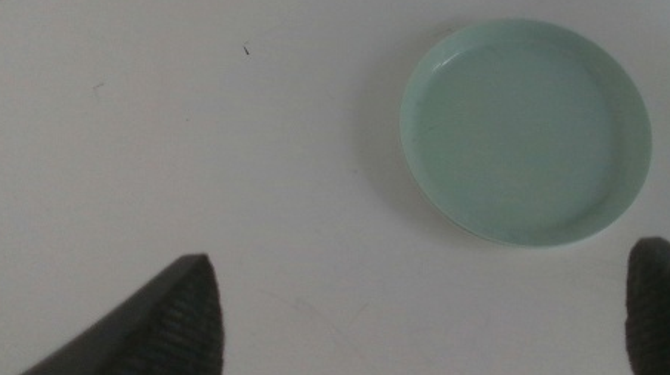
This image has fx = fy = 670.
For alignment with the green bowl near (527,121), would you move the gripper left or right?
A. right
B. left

A

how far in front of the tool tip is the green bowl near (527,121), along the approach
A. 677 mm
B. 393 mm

B

